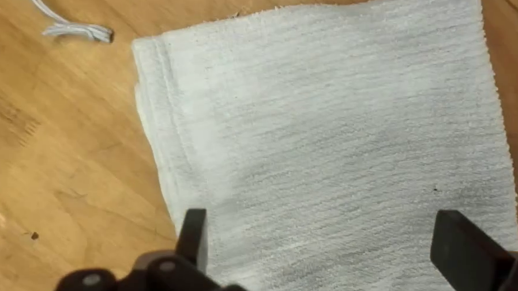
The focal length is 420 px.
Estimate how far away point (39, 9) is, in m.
0.264
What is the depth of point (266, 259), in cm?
27.5
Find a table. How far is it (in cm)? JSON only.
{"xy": [14, 199], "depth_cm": 29.9}
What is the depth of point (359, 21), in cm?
23.4
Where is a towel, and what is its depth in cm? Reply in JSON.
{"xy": [332, 140], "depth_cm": 25.4}
